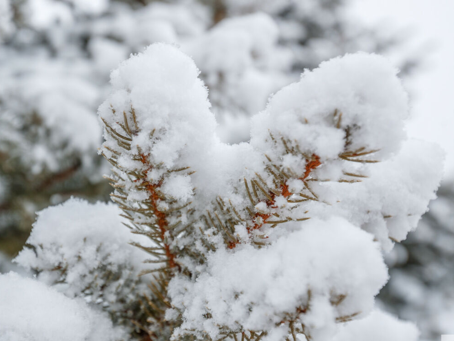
The snow mound on branch at x=284, y=279 length? Answer: approximately 9.5 cm
Please report the distance between the lens and the snow mound on branch at x=284, y=279. Answer: approximately 16.8 cm
depth check: the clump of snow at x=338, y=109 vs the reddish brown stem at x=158, y=213, which is farther Answer: the reddish brown stem
how far between the snow mound on branch at x=284, y=279 and the reddish brown stem at x=158, y=213 Answer: approximately 8.0 cm
